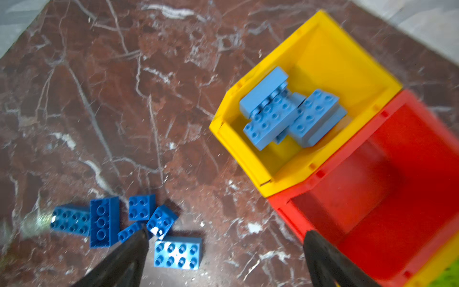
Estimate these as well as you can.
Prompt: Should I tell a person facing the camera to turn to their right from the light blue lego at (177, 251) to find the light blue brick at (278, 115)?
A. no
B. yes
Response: A

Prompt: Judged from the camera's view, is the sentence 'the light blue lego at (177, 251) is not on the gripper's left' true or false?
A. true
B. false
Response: B

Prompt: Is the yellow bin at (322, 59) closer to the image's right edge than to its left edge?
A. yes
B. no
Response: A

